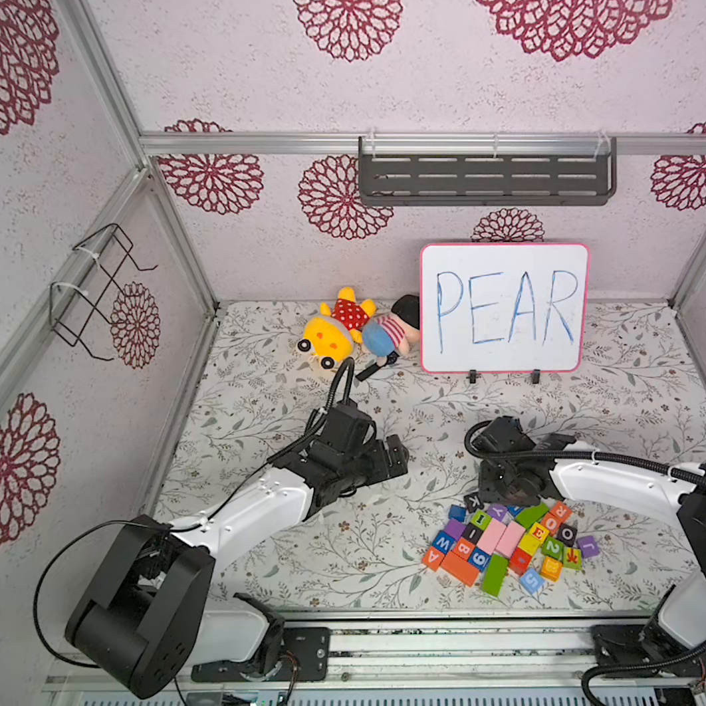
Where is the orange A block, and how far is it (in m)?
(432, 558), 0.836 m
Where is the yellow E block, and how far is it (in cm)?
(531, 542), 84.6 cm
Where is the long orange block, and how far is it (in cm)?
(457, 566), 83.4 cm
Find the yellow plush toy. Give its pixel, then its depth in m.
(330, 336), 1.076 m
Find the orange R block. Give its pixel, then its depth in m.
(560, 512), 0.887 m
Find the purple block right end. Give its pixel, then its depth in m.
(589, 546), 0.851 m
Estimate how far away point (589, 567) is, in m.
0.843
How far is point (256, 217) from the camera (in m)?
1.087
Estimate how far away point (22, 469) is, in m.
0.698
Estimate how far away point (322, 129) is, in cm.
93.8
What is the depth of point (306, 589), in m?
0.820
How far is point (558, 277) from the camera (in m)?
1.027
